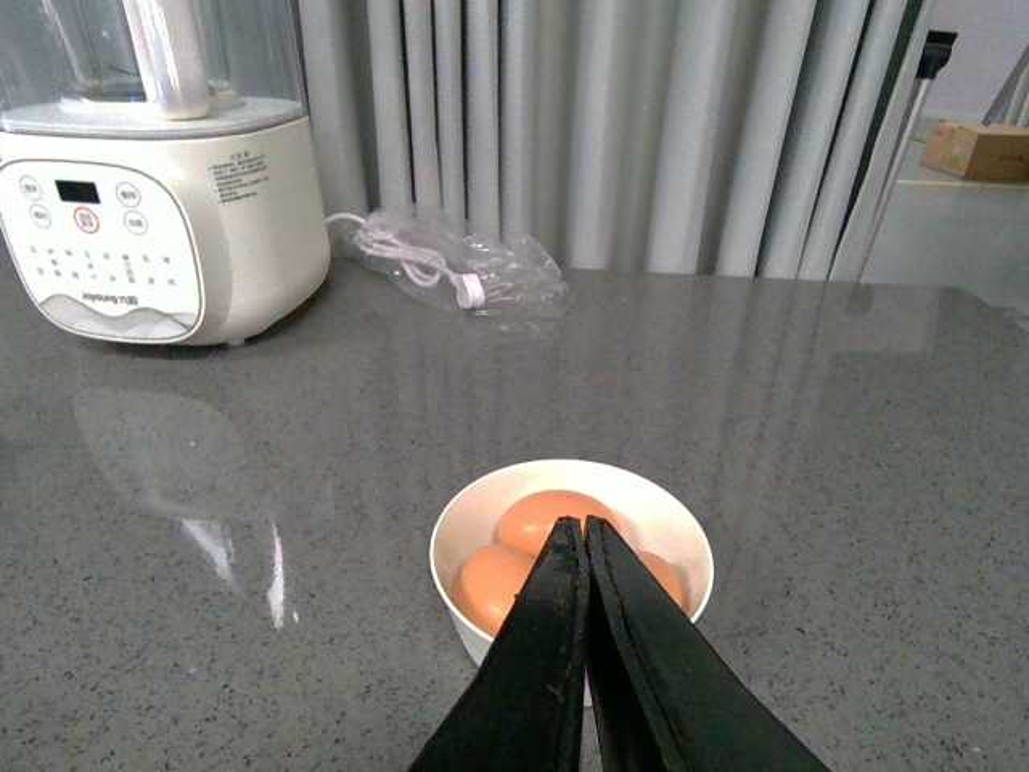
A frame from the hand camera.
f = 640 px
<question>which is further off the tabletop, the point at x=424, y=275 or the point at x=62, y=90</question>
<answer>The point at x=62, y=90.</answer>
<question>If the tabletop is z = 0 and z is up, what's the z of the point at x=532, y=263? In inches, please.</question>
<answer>~1.5 in.</answer>
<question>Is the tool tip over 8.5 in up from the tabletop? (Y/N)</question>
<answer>N.</answer>
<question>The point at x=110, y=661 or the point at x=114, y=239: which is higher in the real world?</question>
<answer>The point at x=114, y=239.</answer>
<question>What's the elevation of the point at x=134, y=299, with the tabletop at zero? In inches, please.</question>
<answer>~2.3 in.</answer>
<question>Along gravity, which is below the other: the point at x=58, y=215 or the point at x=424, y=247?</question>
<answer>The point at x=424, y=247.</answer>
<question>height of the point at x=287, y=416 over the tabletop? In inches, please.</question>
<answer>~0.0 in.</answer>
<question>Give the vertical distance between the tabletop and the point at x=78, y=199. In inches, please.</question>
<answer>~5.2 in.</answer>
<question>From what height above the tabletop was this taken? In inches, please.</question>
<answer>~9.4 in.</answer>
